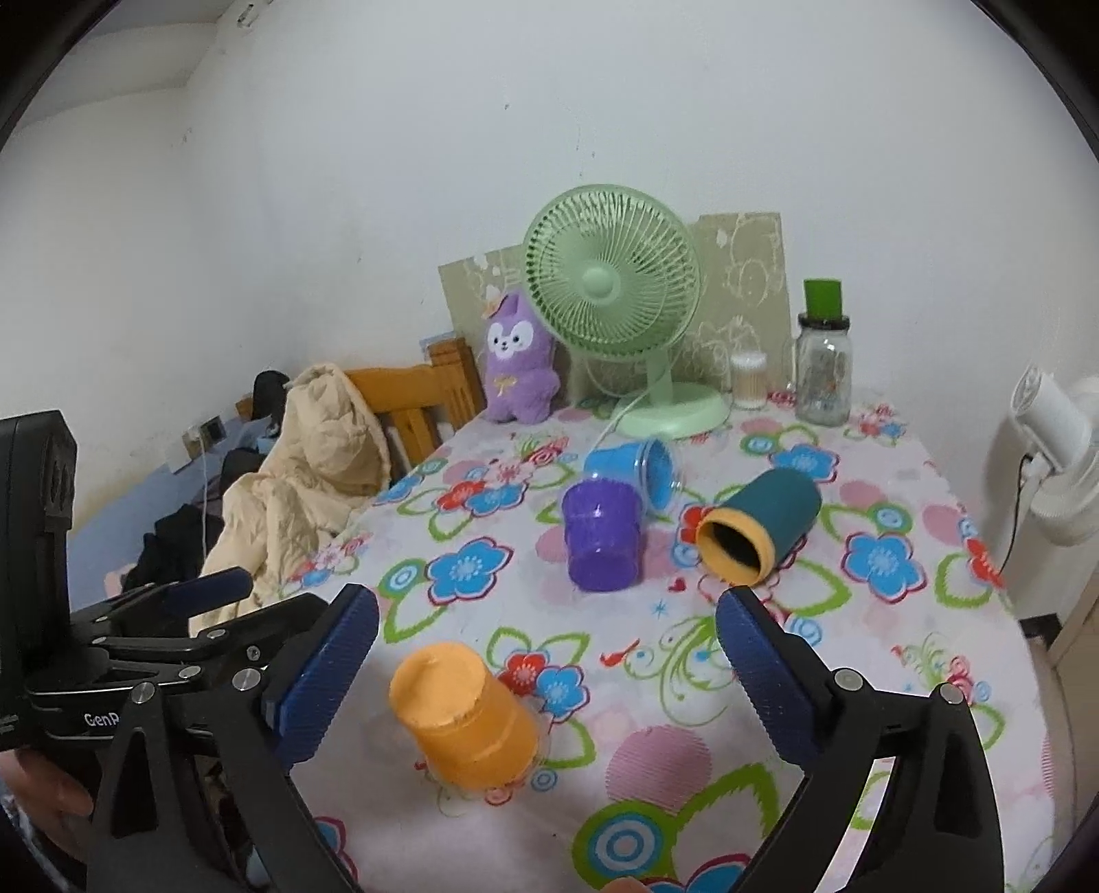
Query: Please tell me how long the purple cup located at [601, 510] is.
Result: 9.0 cm
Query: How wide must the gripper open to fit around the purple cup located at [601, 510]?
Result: 5.8 cm
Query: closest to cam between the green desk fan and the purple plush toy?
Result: The green desk fan
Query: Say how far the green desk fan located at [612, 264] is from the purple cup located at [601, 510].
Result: 26.9 cm
